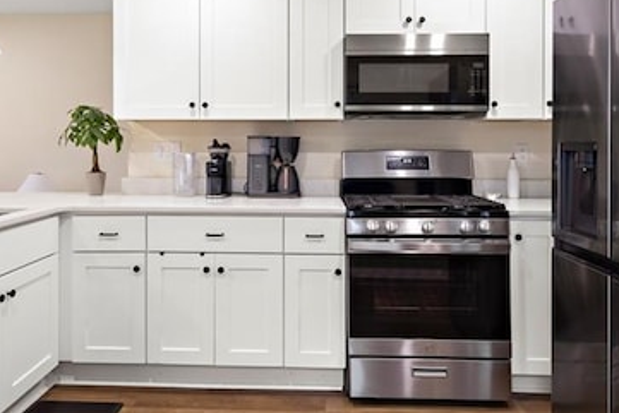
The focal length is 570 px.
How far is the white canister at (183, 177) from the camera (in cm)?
347.5
